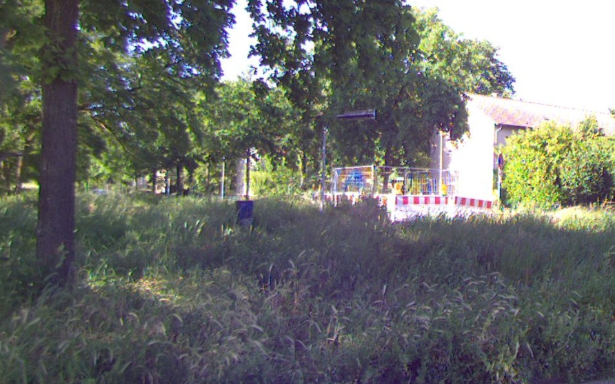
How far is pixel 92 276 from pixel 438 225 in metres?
4.55

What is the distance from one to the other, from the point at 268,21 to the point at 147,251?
2.82 metres

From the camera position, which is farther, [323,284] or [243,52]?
[243,52]

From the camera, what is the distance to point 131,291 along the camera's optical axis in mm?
6445

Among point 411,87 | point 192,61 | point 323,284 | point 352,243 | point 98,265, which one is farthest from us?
point 411,87

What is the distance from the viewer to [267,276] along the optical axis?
714 centimetres

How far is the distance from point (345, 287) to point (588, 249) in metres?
3.68

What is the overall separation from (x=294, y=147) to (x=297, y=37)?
30.9m

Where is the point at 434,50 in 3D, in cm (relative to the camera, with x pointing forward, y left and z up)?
(3135, -593, 639)

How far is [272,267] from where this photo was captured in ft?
23.7

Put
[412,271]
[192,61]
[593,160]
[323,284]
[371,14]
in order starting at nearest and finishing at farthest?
[371,14] → [323,284] → [412,271] → [192,61] → [593,160]

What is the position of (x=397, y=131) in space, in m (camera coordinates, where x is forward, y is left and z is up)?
(31.10, -4.17, 2.69)

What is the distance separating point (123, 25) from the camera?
8.18 meters

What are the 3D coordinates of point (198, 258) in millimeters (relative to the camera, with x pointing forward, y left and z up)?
(8643, 1289, -785)

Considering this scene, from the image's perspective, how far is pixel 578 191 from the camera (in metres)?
43.8

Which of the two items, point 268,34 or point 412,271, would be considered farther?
point 268,34

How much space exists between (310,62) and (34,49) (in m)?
3.03

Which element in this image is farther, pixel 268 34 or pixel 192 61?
pixel 192 61

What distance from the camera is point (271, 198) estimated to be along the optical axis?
1696 centimetres

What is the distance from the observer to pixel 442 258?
26.2ft

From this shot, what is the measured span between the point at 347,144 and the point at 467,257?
25140 mm

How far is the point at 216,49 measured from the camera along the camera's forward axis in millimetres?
14055

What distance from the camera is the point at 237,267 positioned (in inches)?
278
